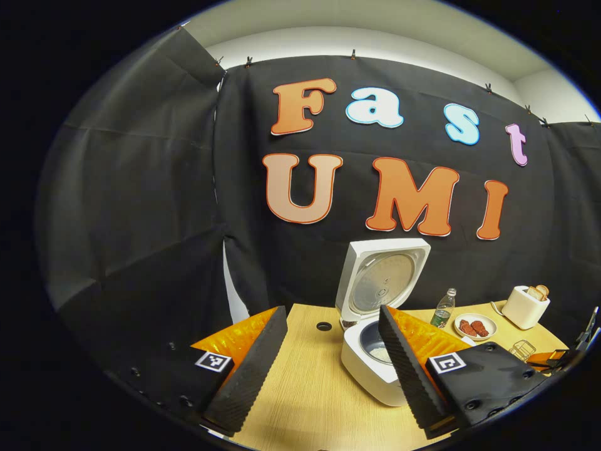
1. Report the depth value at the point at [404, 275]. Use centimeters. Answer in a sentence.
Its depth is about 43.8 centimetres.
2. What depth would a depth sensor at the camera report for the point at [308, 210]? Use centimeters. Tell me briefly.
About 79.4 centimetres.
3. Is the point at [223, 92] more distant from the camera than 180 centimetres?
nope
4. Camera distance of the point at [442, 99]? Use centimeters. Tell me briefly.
Looks like 53.6 centimetres.
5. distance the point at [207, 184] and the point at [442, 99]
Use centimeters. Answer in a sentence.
They're about 113.9 centimetres apart.
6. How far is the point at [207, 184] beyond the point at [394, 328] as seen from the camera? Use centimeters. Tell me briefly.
72.7 centimetres more distance.
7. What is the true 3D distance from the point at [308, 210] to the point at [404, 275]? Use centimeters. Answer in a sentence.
The distance is about 47.1 centimetres.
